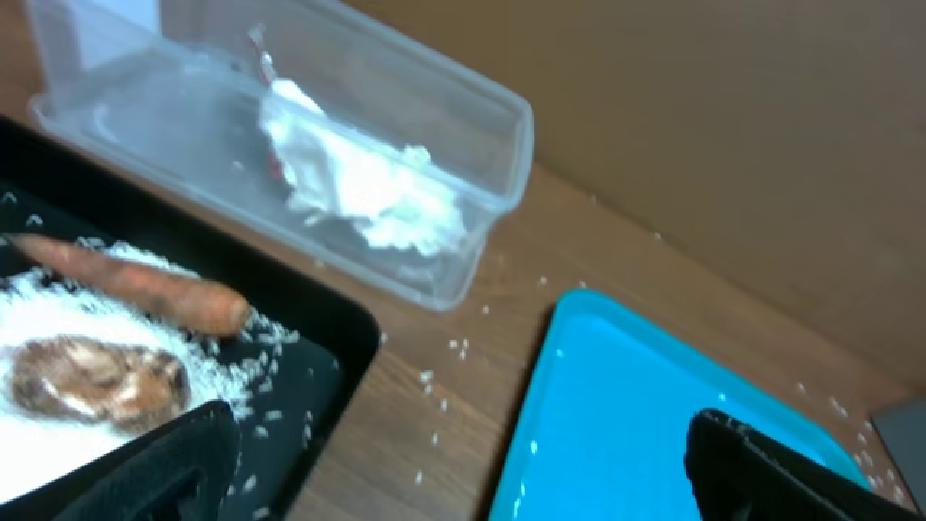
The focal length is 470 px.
**Where along the depth axis is the black tray @ (88, 204), counting from the camera?**
It's 269 mm away.

**Tell me the sideways offset of the black tray @ (88, 204) relative to the end effector.**
217 mm to the left.

